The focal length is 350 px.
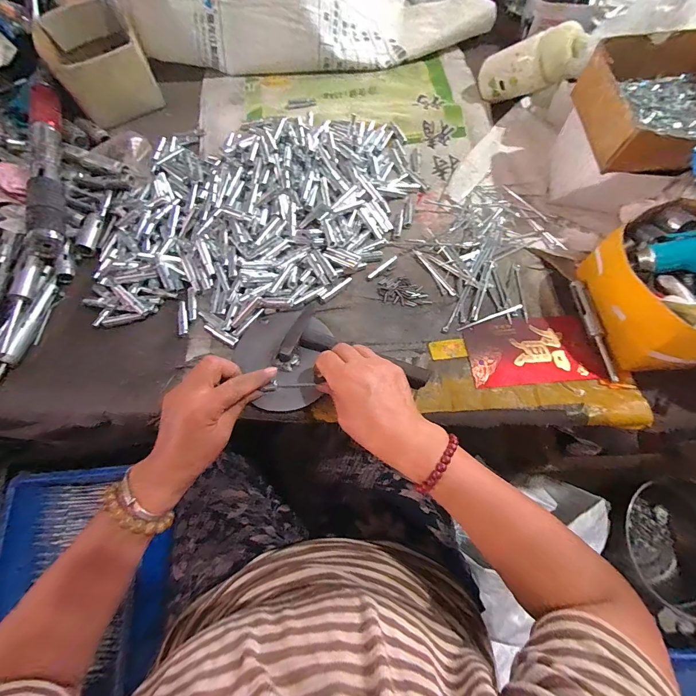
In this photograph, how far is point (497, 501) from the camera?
322 mm

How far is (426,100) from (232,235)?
1.388ft

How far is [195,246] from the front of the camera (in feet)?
1.602

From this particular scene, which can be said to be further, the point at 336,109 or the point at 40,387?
the point at 336,109

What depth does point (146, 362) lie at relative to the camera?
457mm

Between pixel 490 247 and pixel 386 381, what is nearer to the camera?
pixel 386 381

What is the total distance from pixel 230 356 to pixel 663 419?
51.3 cm

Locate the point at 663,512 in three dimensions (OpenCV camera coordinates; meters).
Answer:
(0.814, 0.426, 0.911)

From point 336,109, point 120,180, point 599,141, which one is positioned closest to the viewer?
point 599,141

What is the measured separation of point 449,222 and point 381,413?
1.091ft

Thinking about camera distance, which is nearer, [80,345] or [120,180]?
[80,345]

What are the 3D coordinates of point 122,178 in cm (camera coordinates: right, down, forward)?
(-33.6, -25.2, 52.5)

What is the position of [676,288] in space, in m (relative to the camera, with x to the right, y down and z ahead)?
(0.356, -0.065, 0.382)

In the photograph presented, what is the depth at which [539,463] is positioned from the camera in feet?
2.581

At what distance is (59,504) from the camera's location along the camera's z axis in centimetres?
66.5

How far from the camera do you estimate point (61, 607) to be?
12.45 inches

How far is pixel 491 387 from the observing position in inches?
16.42

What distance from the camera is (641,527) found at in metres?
0.915

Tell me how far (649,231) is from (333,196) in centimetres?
40.1

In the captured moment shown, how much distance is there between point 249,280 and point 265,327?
0.064 meters

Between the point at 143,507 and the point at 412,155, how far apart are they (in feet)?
1.977

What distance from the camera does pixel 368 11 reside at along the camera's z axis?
0.653 metres

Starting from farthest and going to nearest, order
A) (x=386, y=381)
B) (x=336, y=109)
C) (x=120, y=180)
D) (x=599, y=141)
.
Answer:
(x=336, y=109) → (x=120, y=180) → (x=599, y=141) → (x=386, y=381)
